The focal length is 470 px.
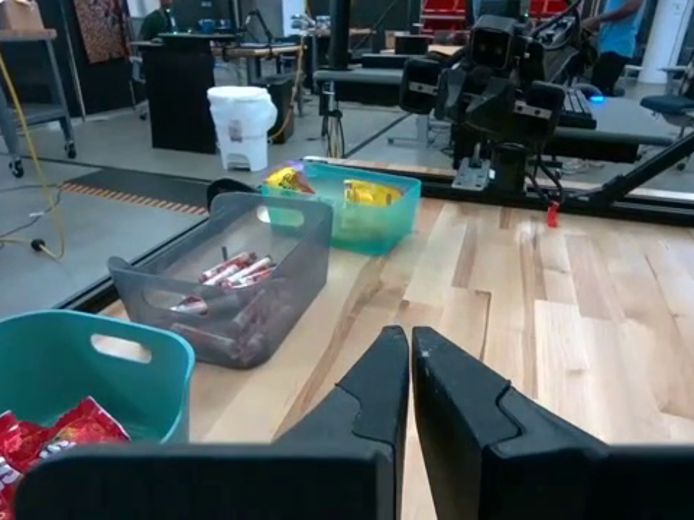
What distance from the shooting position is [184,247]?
1.673 feet

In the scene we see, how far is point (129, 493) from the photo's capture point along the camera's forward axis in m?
0.036

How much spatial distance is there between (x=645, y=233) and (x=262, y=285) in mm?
550

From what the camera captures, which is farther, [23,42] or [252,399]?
[23,42]

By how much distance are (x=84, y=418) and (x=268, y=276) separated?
151 mm

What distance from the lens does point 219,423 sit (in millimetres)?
331

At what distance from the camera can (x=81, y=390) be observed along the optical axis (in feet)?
1.068

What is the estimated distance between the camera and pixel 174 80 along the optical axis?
3.955 m

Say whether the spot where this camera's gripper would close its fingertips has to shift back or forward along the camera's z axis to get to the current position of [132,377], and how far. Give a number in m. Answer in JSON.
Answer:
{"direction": "forward", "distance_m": 0.202}

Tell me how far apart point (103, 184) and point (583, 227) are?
11.912 feet

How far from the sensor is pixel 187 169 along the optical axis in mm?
3837

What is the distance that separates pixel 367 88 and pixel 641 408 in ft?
3.094

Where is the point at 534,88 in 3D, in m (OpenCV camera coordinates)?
(0.206, -0.188, 0.505)

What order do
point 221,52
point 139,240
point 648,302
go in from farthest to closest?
point 221,52 > point 139,240 > point 648,302

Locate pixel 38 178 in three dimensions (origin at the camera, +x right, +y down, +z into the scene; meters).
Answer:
(-2.333, -0.618, 3.625)

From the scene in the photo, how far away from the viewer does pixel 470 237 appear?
61.6cm

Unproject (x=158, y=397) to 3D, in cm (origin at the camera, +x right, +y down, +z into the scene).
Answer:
(-12.2, 8.9, 30.6)

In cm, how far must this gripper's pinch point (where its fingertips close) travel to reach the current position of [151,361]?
24.0

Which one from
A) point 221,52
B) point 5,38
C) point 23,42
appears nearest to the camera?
point 5,38

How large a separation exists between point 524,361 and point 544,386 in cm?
3.0

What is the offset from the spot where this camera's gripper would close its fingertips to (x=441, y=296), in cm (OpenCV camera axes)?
(8.4, 1.8, 37.5)

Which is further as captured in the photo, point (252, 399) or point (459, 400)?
point (252, 399)

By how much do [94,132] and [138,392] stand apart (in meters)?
5.455

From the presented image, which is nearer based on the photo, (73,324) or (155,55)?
(73,324)

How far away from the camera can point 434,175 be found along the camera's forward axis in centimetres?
79.5

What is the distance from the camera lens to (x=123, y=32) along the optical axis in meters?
4.788

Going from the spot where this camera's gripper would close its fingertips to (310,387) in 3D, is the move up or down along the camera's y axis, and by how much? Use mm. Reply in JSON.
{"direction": "down", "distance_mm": 79}
